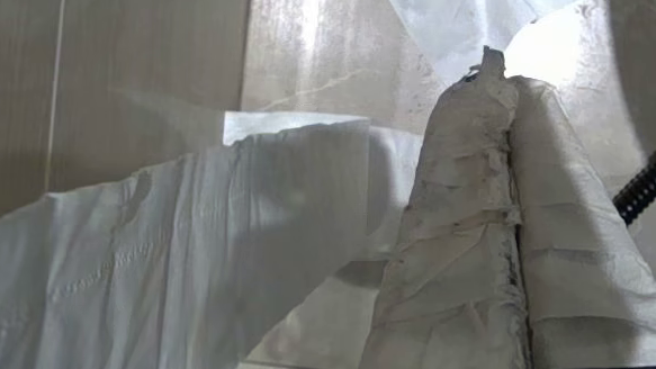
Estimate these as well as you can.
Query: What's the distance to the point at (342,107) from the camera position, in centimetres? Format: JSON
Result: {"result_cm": 61.0}
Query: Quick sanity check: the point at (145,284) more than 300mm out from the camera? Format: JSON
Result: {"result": false}
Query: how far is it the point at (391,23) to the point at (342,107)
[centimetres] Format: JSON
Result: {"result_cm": 7.9}
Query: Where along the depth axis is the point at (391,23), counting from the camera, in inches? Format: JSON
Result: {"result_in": 23.5}
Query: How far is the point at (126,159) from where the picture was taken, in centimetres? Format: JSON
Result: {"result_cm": 43.8}
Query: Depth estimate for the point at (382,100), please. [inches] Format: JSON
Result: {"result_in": 23.9}
